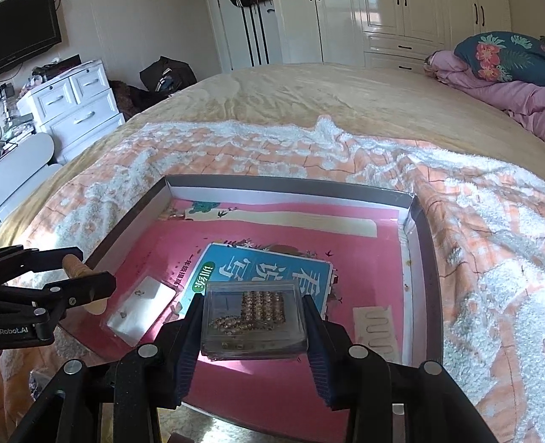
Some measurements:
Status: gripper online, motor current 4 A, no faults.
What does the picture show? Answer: A black gripper and a clear square container of small beads are in front of an open box with a pink interior, on a bed with a patterned blanket.
Work out how far the spot at pixel [399, 106] is from the camera's viewpoint. Answer in cm. Round it. Answer in a sentence. Answer: It's roughly 61 centimeters from the lens.
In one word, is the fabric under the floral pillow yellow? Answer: Purple
So which is further, the spot at pixel [293, 88] or the spot at pixel [154, 132]? Answer in a sentence. Answer: The spot at pixel [293, 88] is further away.
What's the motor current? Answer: The motor current is 4 A.
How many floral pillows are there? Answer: Just one
